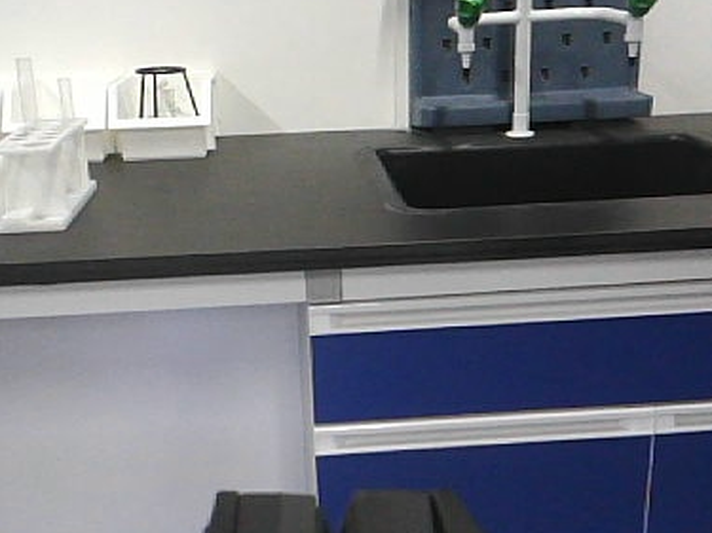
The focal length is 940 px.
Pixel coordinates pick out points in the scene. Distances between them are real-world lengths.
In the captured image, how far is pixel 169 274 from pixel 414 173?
0.625 m

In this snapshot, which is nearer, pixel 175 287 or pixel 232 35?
pixel 175 287

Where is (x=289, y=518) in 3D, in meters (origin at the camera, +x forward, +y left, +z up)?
(0.105, 0.007, -0.029)

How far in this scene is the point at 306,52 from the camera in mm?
1661

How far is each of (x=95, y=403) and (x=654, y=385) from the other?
0.805 metres

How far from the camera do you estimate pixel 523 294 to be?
102.5cm

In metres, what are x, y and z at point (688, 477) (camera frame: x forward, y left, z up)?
(1.103, -0.386, -0.246)

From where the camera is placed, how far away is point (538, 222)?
1.038 meters

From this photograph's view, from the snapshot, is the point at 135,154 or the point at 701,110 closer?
the point at 135,154

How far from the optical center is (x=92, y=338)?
1379mm

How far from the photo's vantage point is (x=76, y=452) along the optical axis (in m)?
1.427

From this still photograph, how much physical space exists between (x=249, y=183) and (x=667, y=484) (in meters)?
0.655

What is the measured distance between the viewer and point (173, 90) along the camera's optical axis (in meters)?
1.539

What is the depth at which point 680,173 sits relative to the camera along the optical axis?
1.508 metres

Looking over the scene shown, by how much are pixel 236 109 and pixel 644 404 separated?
919 millimetres

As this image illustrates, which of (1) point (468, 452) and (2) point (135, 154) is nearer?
(1) point (468, 452)

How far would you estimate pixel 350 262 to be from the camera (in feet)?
3.222
